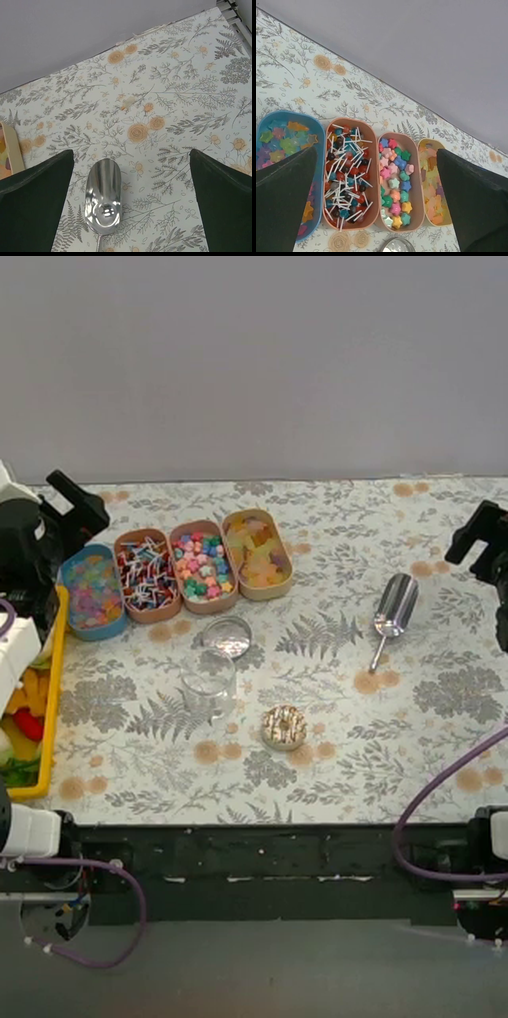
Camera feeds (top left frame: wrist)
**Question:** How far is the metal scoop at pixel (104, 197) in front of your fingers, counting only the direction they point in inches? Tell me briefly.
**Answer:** 1.6 inches along the approach axis.

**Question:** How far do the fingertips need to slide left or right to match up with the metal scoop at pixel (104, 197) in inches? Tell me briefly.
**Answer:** Roughly 1.7 inches left for the metal scoop at pixel (104, 197).

